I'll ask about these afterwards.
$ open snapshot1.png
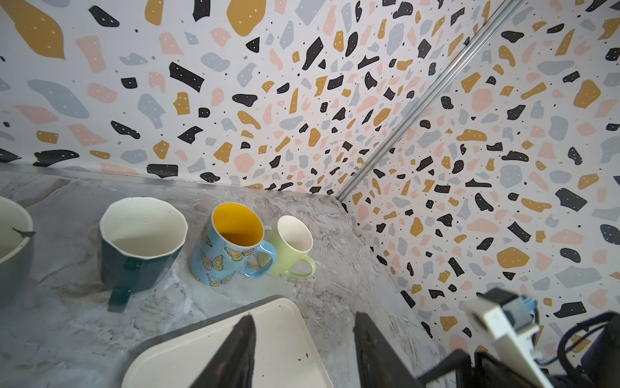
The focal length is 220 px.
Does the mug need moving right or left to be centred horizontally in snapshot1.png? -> right
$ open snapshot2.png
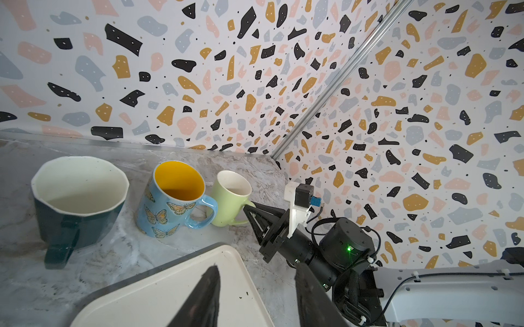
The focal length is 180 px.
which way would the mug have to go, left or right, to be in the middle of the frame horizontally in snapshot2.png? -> right
